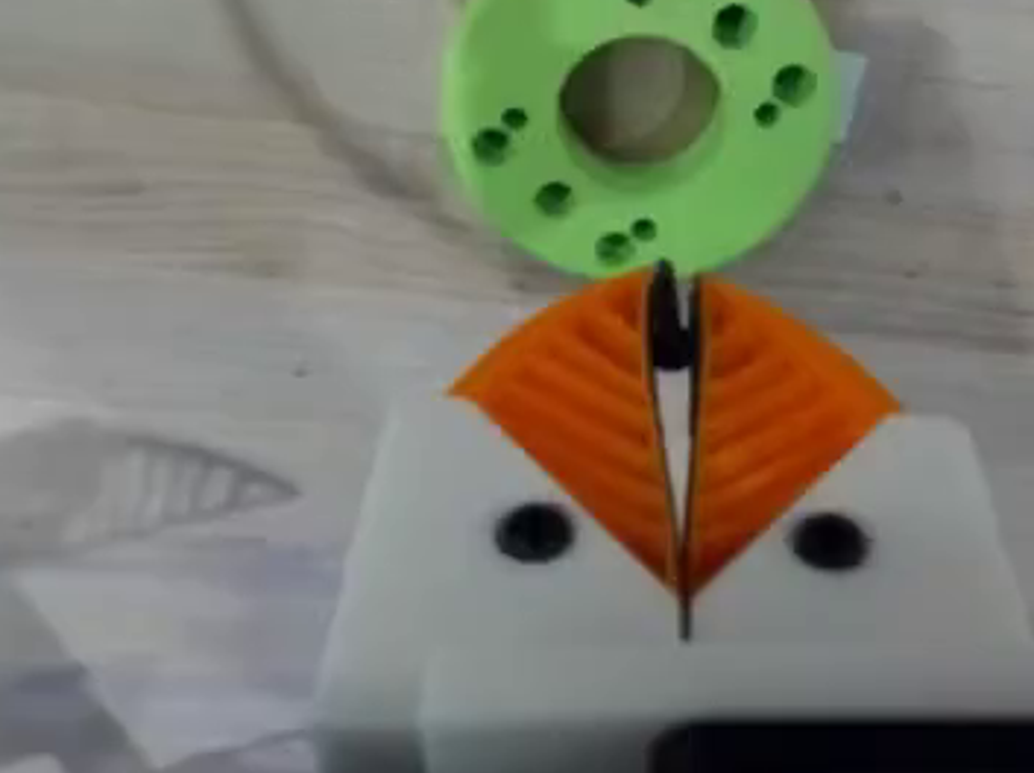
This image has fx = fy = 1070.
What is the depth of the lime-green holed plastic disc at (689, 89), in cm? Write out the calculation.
Actual size ≈ 8.8 cm
Endpoints: (443, 89), (836, 89)
Size in pixels = 836 - 443 = 393 px
Depth = focal length · actual size / size in pixels = 1070 · 8.8 / 393 = 24.0 cm
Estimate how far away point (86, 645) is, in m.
0.340
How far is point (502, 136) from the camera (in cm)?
25.1
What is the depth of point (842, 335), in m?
0.299
